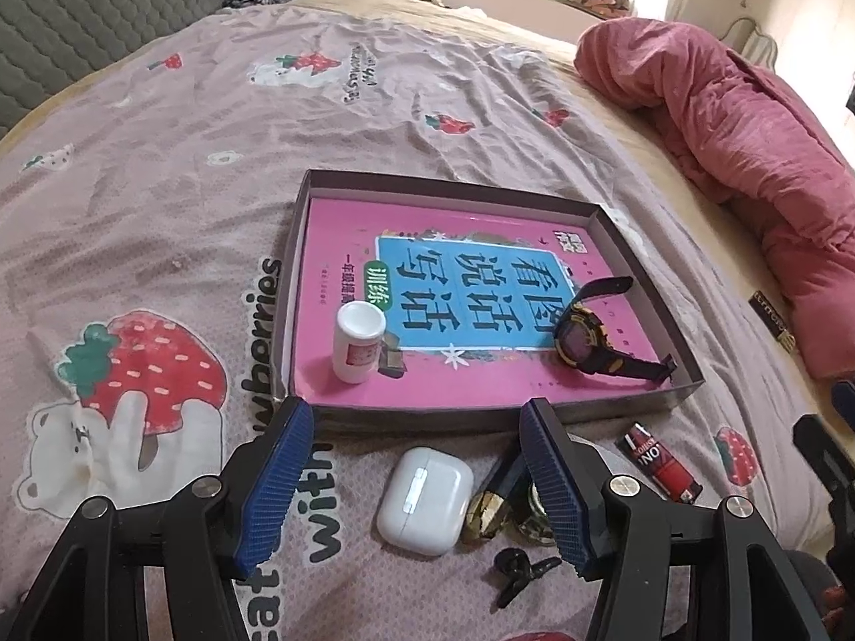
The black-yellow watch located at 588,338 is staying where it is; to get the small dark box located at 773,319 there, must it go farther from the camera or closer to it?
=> Closer.
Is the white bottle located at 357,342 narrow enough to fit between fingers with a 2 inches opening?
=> Yep.
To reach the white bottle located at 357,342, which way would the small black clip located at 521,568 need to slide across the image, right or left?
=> Left.
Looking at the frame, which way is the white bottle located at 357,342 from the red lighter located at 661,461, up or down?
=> Up.
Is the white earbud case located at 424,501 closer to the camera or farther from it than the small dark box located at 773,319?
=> Closer.
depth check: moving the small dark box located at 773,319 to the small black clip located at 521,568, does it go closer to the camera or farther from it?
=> Closer.
